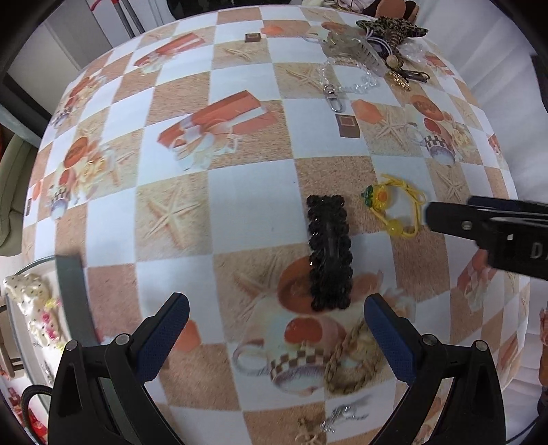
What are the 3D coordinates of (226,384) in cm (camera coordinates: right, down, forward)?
(-3.8, 11.3, 12.6)

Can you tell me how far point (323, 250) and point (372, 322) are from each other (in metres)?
0.06

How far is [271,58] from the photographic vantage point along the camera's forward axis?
0.17 metres

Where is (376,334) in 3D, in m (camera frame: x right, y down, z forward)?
(0.050, 0.051, 0.089)

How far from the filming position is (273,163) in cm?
15.3

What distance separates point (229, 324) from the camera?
13.4cm

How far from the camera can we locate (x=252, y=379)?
0.420 feet

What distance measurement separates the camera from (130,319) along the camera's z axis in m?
0.13

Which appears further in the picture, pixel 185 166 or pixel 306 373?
pixel 185 166

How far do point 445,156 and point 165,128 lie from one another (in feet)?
0.93

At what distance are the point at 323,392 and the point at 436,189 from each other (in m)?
0.20

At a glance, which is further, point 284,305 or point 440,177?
point 440,177

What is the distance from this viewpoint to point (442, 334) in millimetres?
136

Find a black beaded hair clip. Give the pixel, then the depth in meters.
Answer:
(329,253), 0.136 meters

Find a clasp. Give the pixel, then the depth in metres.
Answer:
(335, 104), 0.164 metres

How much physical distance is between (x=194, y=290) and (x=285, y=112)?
0.16 meters

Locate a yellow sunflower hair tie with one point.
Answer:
[397, 209]

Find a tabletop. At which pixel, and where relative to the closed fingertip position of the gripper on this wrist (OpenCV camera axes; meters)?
(250, 192), offset (-0.018, -0.065, 0.018)

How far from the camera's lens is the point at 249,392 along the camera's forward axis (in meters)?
0.13

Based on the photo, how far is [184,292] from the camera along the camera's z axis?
13.6cm
